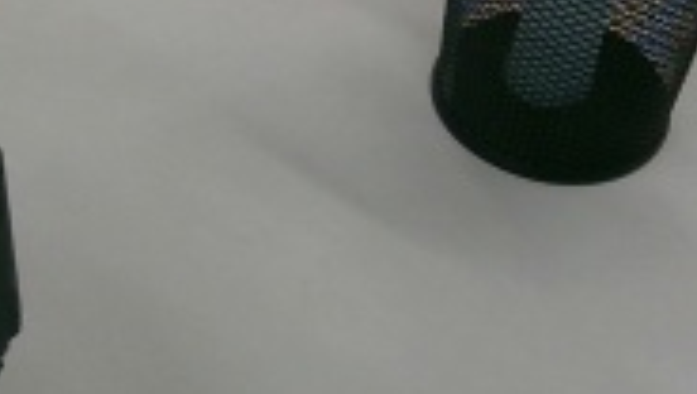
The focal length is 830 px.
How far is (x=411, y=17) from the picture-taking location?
317 mm

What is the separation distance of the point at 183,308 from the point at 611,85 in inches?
5.37

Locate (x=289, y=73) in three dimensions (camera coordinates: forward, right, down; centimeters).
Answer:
(29.3, -2.1, -4.4)

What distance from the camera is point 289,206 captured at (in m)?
0.26

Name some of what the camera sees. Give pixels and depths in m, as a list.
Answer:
- cup (592,32): 0.219 m

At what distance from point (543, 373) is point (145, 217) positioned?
4.81 inches

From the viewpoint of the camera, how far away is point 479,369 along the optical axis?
0.22 m

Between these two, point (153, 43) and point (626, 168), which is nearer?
point (626, 168)

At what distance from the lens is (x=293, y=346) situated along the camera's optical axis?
0.736 ft

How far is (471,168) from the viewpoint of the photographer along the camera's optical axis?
0.880 feet

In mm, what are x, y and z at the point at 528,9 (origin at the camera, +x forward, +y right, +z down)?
(222, 49, -51)

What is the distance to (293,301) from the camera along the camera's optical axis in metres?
0.23

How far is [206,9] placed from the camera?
1.031ft

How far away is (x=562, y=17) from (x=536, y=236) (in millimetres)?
69

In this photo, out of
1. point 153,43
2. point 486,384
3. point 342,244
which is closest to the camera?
point 486,384

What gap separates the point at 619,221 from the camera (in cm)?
25.8

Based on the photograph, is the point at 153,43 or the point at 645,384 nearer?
the point at 645,384
